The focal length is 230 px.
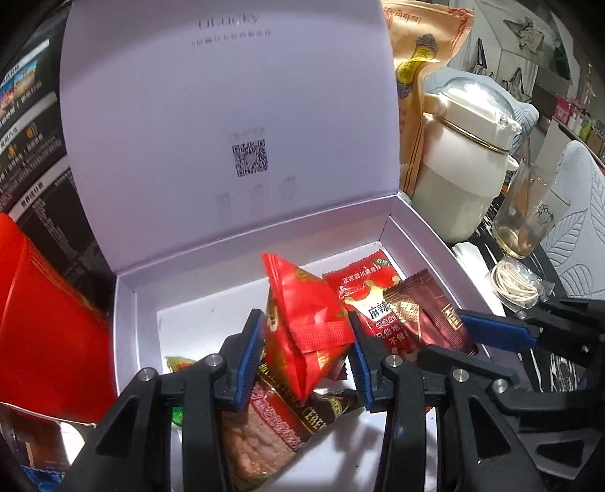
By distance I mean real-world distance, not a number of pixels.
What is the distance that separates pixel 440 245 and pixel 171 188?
0.177 metres

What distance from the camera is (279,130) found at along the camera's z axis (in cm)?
11.8

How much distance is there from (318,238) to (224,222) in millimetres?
71

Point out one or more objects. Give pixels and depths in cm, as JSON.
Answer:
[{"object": "dark brown sachet", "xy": [424, 310], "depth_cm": 11.0}, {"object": "red snack packet", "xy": [303, 314], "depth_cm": 8.1}, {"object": "open lilac box", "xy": [125, 303], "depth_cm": 11.9}, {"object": "brown nut packet", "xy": [265, 416], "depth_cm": 7.5}, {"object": "red sauce packet", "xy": [371, 295], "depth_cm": 16.9}]

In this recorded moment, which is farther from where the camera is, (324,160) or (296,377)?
(324,160)

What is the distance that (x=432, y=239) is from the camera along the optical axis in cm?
15.0

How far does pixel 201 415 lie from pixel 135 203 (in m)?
0.116

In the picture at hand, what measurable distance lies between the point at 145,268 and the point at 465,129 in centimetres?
25.2

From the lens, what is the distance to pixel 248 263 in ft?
0.536

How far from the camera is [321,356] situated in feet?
0.250

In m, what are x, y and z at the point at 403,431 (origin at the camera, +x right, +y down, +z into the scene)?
(0.027, 0.046, 0.044)

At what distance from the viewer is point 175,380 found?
0.217ft

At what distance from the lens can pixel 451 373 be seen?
6.3cm

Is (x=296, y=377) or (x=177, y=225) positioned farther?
(x=177, y=225)

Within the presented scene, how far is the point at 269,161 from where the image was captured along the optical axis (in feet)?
0.412

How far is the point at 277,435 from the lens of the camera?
0.237 feet

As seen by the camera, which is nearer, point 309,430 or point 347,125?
point 309,430

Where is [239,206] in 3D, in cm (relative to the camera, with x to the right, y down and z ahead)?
(-3.6, -3.0, 13.3)
